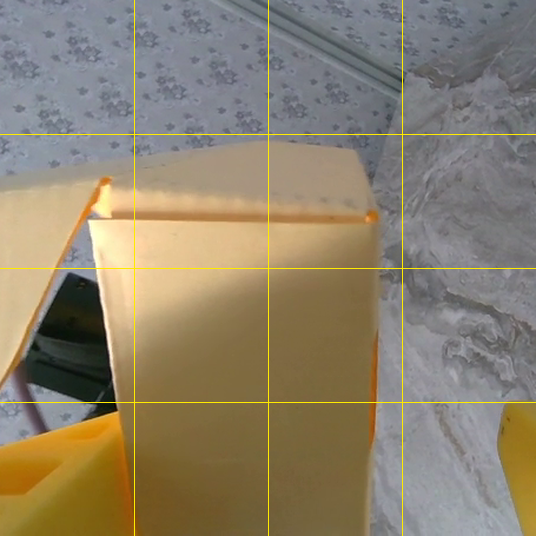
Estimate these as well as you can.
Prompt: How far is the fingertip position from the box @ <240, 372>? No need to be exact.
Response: 3 cm

